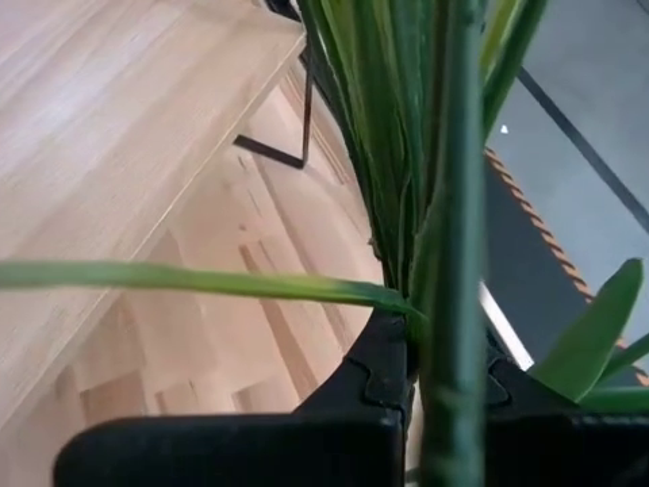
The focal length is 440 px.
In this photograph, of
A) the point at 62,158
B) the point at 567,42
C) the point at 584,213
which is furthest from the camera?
the point at 567,42

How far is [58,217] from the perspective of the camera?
0.717 ft

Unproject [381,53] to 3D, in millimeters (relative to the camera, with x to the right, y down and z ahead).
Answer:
(13, -41, 94)

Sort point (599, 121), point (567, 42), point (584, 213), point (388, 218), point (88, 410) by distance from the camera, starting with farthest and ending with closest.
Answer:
point (567, 42), point (599, 121), point (584, 213), point (88, 410), point (388, 218)

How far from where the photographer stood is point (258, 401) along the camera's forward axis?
12.75 inches

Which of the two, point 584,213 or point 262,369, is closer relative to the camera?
point 262,369

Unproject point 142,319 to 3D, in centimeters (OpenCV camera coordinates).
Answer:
(-13.6, 5.8, 34.8)

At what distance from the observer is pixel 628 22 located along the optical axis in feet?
7.126

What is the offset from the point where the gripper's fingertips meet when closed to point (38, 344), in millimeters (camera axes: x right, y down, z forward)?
(-138, 22, 83)

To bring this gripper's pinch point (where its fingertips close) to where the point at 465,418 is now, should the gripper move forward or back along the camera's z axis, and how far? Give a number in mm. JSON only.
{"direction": "back", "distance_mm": 45}

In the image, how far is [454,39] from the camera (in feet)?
0.252

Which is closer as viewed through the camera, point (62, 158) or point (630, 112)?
point (62, 158)

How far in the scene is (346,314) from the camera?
36.0cm

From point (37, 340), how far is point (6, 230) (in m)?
0.057

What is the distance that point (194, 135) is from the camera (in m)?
0.248

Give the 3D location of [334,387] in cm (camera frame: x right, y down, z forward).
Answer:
(0.2, 2.1, 6.5)

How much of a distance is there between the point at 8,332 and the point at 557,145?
1.881 meters

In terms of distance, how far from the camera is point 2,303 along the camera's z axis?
0.197 metres

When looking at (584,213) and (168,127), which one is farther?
(584,213)

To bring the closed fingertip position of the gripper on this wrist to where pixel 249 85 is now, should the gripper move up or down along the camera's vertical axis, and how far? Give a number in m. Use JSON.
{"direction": "up", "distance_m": 0.114}

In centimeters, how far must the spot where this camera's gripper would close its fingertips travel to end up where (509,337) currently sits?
27.3

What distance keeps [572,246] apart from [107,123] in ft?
5.071

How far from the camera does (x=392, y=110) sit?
9.7 centimetres

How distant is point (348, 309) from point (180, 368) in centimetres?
13.3

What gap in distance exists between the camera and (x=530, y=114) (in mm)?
1750

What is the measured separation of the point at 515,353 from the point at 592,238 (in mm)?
1392

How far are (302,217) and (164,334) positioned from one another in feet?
0.488
